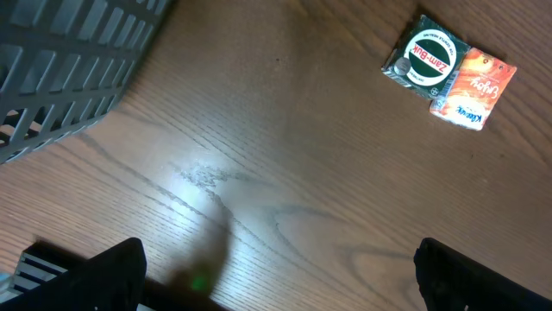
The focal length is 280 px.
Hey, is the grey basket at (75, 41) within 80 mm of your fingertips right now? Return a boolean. False
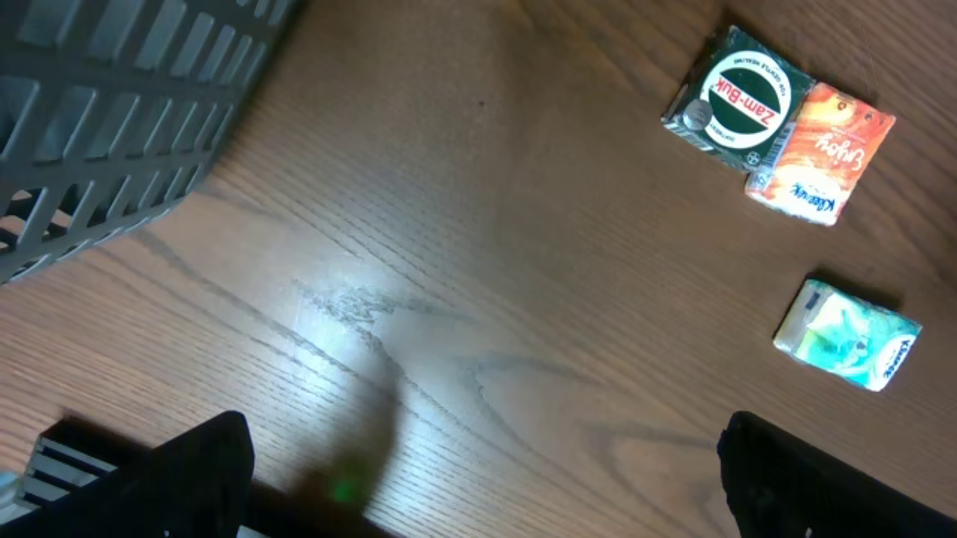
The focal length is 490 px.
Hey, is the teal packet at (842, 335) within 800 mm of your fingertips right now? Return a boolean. True
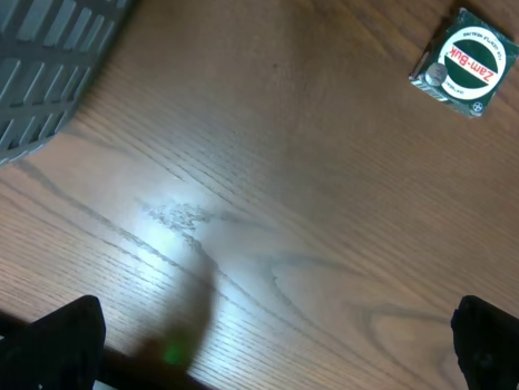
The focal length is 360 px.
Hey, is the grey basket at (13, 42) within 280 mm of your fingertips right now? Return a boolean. True
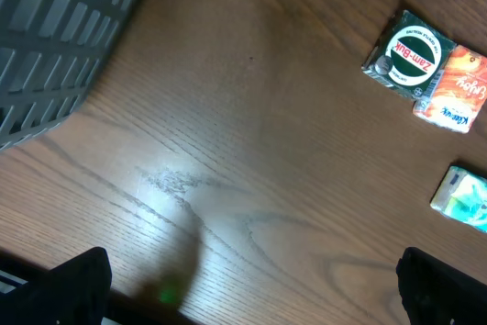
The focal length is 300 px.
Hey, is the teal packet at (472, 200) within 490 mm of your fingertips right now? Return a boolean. True
